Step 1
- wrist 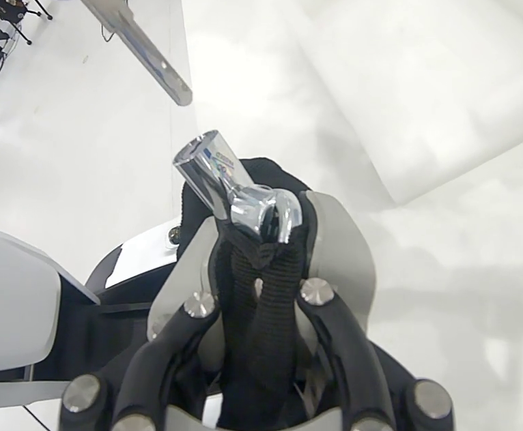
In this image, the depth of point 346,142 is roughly 29.4 centimeters.
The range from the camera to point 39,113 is 267.3 centimeters.
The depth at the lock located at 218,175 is 10.0 centimeters.
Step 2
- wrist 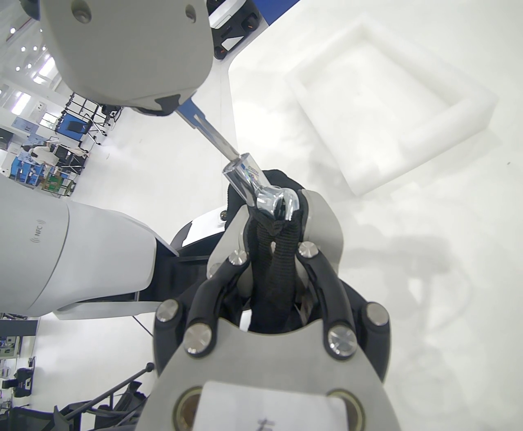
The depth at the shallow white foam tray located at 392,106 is 25.6 centimeters.
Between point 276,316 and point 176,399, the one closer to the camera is point 176,399.
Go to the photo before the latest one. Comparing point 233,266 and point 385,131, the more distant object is point 385,131.
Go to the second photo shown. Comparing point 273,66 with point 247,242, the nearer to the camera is point 247,242.
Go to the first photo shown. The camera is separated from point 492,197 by 22.2 centimeters.
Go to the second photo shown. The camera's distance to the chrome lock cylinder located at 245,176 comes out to 9.9 centimeters.
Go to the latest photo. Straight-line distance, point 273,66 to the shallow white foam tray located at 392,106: 30.3 centimeters.
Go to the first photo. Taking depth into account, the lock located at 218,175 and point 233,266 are 2.9 centimeters apart.
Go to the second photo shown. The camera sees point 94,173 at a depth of 373.6 centimeters.
